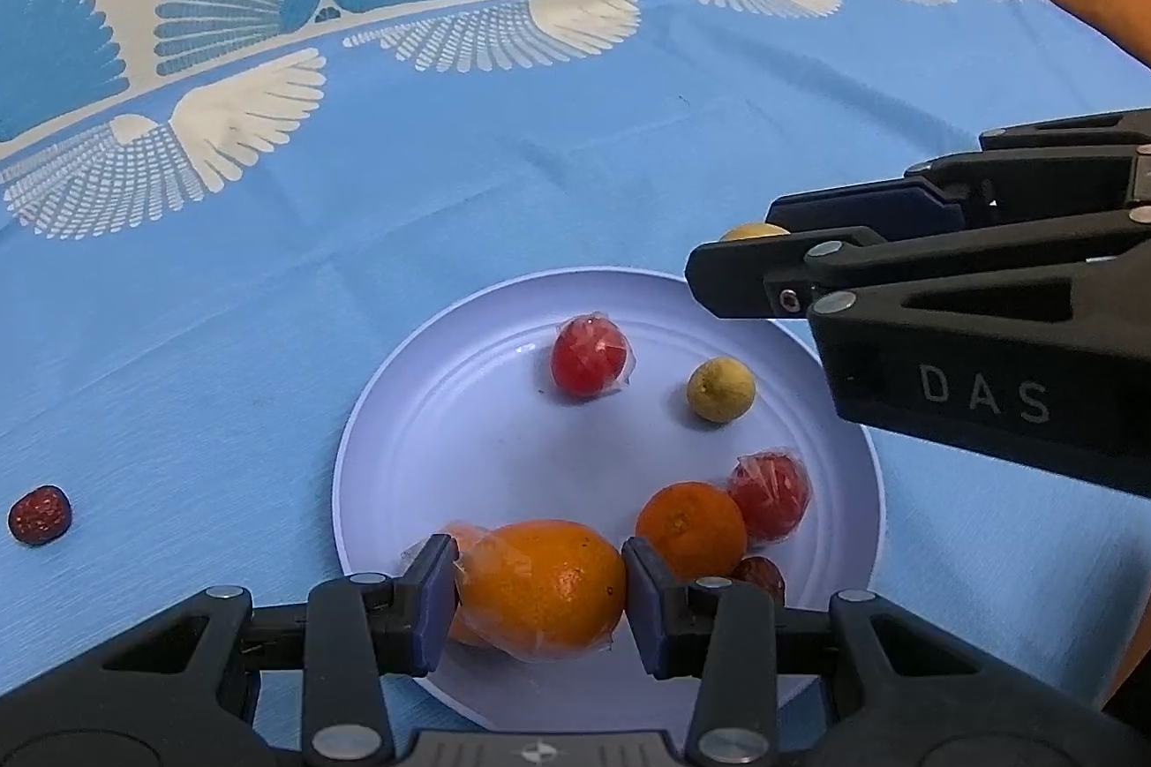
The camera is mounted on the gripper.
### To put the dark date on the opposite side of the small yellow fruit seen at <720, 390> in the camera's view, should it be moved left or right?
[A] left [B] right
B

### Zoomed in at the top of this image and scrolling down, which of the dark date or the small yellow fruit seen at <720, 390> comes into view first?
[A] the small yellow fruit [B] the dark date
A

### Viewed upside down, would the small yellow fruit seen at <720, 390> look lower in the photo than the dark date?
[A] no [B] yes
B

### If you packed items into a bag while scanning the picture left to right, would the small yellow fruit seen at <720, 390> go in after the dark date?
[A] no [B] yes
B

